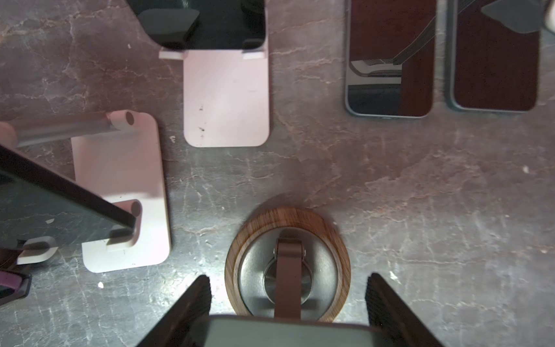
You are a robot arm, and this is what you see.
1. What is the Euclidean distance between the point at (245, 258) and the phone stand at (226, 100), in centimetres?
Somewhere around 11.2 centimetres.
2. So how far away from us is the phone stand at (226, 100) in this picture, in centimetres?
Around 17.1 centimetres.
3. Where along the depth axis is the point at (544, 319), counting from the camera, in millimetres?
The camera is 177 millimetres from the point at (544, 319).
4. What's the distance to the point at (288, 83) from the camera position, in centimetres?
Somewhere near 17.8 centimetres.
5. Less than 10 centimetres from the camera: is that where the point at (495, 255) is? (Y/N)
N
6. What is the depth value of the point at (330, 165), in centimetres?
Its depth is about 17.8 centimetres.
